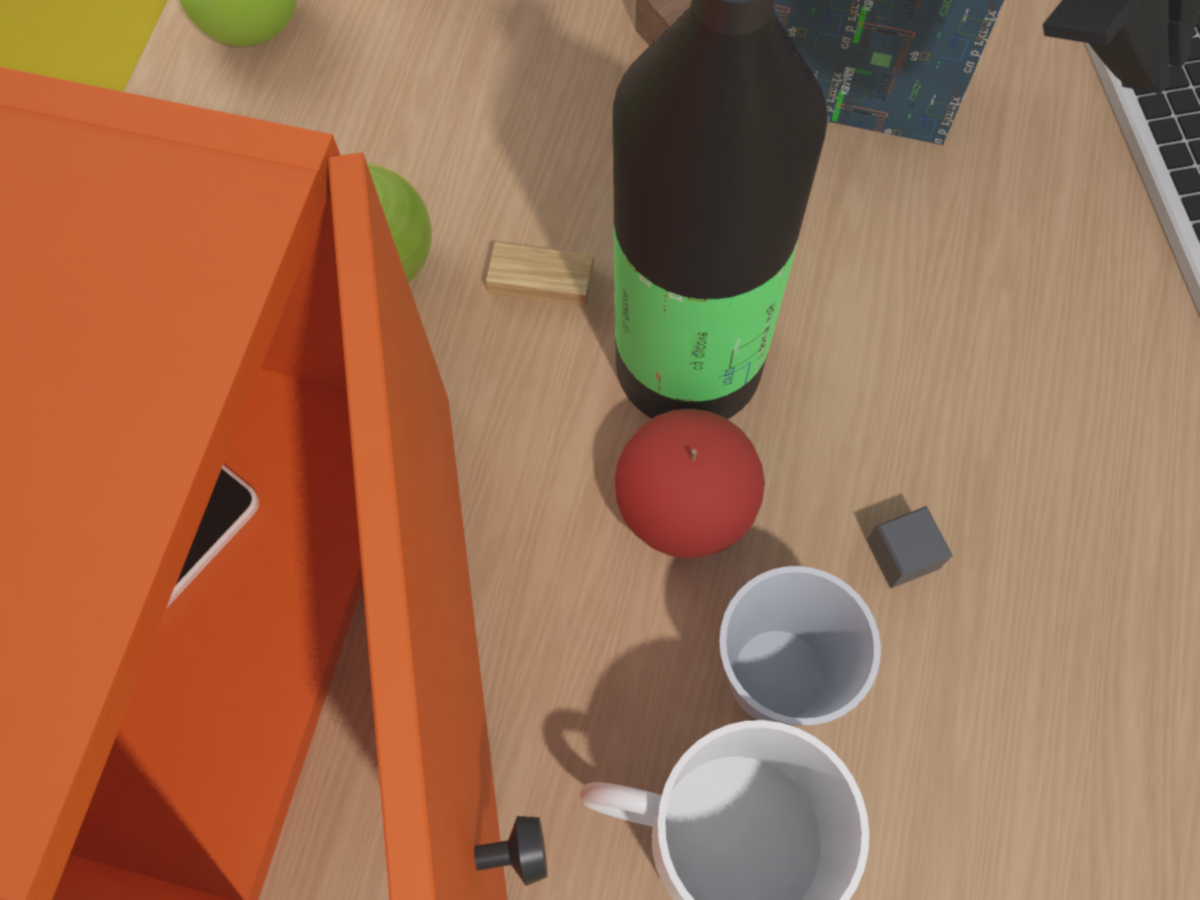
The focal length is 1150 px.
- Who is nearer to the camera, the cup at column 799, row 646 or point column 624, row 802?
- point column 624, row 802
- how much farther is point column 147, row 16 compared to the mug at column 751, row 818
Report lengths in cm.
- 98.2 centimetres
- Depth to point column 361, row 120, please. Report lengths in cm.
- 75.7 centimetres
